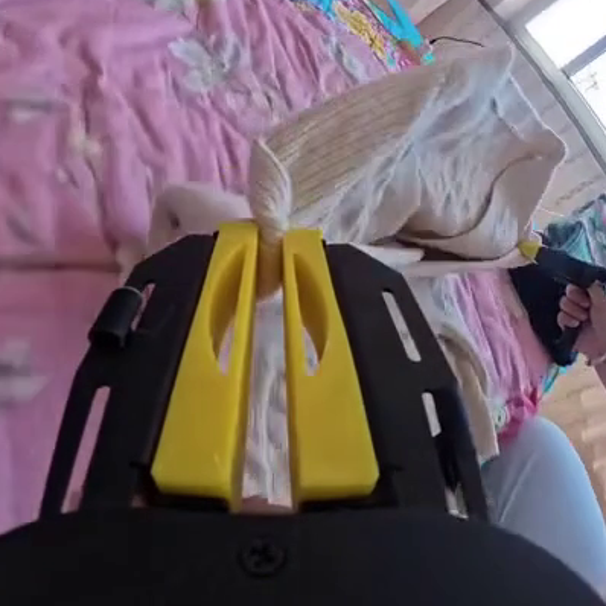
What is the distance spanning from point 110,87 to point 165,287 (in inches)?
10.53

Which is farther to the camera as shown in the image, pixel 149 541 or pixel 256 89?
pixel 256 89

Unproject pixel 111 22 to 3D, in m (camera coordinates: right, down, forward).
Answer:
(-0.172, -0.243, 0.300)

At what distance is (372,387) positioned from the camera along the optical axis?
3.12 inches

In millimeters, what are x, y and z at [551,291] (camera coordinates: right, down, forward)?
(448, -5, 703)

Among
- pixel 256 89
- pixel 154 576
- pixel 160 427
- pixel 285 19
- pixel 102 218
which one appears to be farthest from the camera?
pixel 285 19

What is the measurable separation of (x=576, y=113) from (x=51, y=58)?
184.4 centimetres

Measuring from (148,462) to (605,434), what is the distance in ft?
5.654

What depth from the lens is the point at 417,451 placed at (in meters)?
0.070

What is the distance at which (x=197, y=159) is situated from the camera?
1.059ft

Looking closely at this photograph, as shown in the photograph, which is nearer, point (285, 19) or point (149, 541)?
point (149, 541)

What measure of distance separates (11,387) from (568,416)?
1733 millimetres

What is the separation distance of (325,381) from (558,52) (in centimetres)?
215.8

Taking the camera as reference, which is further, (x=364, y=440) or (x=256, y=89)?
(x=256, y=89)

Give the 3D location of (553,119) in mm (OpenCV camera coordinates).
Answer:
(1031, -693, 1451)

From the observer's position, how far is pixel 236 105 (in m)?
0.397

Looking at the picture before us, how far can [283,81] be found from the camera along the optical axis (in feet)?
1.584

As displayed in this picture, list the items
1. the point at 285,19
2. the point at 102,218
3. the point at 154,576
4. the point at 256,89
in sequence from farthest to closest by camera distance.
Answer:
the point at 285,19, the point at 256,89, the point at 102,218, the point at 154,576

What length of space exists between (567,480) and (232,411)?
0.623 metres

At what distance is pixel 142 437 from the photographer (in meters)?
0.068

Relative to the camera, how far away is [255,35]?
466mm

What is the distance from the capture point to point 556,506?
477 millimetres

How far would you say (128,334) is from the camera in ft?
0.268
